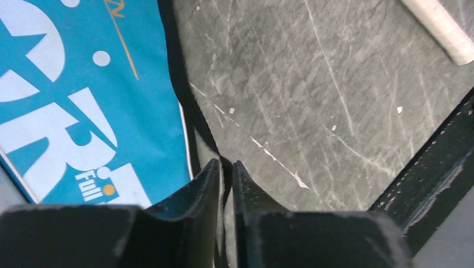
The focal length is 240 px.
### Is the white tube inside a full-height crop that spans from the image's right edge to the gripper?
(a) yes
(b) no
a

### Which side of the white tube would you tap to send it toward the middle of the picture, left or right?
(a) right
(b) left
a

